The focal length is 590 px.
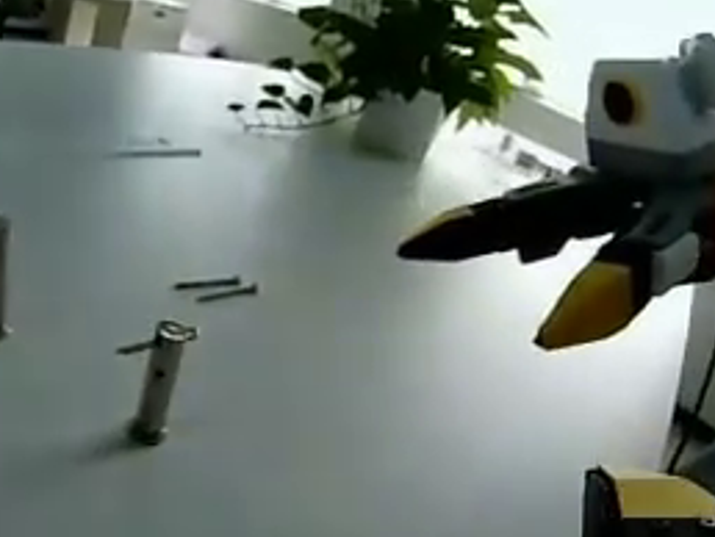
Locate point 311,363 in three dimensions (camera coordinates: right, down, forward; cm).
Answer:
(-2.7, 6.0, 36.4)

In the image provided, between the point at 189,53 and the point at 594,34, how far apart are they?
2633mm

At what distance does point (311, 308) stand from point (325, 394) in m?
0.096

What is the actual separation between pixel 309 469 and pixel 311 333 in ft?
0.419

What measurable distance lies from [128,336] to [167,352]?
102 mm

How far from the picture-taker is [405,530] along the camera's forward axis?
0.266 meters

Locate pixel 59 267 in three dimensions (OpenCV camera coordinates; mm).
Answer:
(-194, 1, 351)

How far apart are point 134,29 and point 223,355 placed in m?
3.246

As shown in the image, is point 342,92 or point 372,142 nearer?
point 342,92

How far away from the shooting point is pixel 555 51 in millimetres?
2460

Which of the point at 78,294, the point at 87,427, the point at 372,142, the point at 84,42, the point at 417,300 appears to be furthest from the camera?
the point at 84,42

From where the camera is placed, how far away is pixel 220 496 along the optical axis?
24.4 centimetres

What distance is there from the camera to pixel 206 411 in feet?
0.952

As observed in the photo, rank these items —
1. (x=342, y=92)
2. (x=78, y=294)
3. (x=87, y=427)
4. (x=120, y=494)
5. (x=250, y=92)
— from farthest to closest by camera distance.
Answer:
(x=250, y=92), (x=342, y=92), (x=78, y=294), (x=87, y=427), (x=120, y=494)

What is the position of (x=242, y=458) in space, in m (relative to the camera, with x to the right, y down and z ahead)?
(-0.053, 0.093, 0.271)

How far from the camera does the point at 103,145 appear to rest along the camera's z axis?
0.580 m

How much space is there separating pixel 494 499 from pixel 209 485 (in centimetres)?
15.9

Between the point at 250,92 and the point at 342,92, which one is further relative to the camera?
the point at 250,92

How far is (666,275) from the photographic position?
0.752 ft

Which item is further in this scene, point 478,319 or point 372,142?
point 372,142

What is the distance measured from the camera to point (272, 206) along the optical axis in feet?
1.923

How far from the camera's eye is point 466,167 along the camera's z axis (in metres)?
1.126

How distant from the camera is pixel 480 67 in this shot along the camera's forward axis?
0.922m
